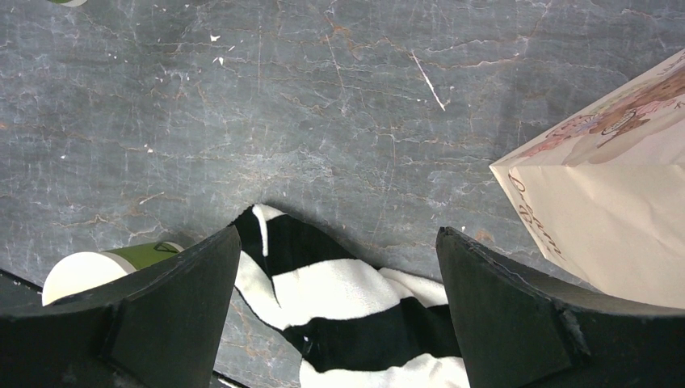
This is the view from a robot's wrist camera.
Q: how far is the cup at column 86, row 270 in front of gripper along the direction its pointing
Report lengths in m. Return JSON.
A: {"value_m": 0.052}
